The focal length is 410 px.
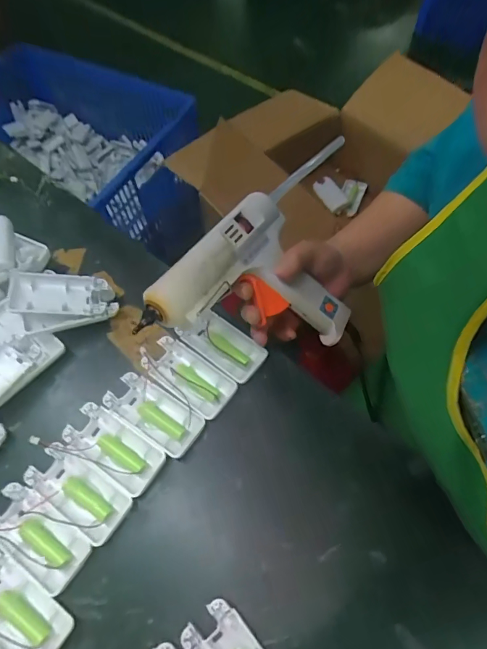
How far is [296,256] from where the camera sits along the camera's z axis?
401 mm

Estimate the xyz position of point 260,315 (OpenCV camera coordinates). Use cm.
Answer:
(1.6, -0.8, 38.6)

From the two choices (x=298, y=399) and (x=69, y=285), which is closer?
(x=298, y=399)

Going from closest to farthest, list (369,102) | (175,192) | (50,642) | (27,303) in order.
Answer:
(50,642)
(27,303)
(369,102)
(175,192)

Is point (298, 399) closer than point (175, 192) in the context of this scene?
Yes

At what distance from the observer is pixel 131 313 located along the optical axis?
460 millimetres

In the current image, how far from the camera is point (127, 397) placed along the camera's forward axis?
1.338 feet

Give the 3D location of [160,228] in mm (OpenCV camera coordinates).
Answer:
(-267, -309, 1330)

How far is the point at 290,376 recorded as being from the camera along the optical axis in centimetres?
41.4

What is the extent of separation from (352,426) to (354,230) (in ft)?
0.67

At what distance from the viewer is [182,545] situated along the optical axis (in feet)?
1.15

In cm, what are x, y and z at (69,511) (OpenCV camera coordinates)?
(-14.9, 16.0, 35.5)

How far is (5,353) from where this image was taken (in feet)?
1.40

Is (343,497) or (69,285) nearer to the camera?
(343,497)

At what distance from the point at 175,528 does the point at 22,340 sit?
9.42 inches

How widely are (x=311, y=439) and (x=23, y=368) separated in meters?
0.30

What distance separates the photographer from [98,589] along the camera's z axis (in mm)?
337

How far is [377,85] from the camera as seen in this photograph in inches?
28.35

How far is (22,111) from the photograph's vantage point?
1.76 metres

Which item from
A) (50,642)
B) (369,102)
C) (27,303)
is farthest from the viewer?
(369,102)

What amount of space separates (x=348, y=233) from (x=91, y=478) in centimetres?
35.1

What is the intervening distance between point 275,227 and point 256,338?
4.46 inches

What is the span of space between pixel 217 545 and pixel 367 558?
0.12 metres
